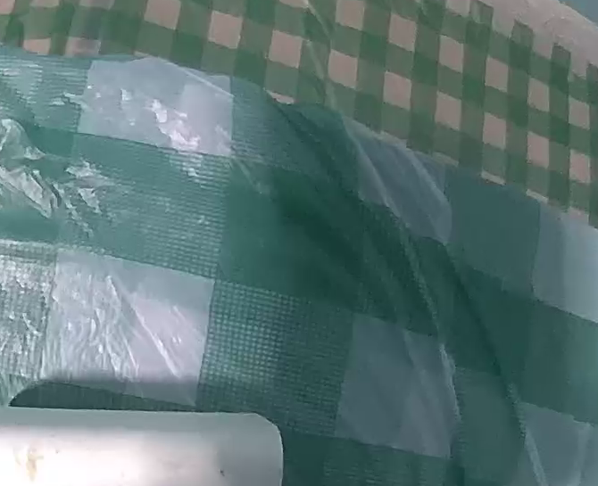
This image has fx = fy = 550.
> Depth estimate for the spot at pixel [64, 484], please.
About 8.2 centimetres.
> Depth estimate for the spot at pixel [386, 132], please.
It's 53.9 centimetres away.
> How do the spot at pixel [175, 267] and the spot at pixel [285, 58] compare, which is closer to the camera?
The spot at pixel [175, 267] is nearer.
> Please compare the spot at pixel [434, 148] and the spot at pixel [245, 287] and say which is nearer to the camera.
Closer: the spot at pixel [245, 287]
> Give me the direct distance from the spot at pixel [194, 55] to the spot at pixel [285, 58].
Somewhere around 8.8 centimetres.
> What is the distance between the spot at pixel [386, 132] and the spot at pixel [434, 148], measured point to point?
Around 5.5 centimetres.
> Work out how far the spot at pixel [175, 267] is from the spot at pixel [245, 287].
~1.6 centimetres
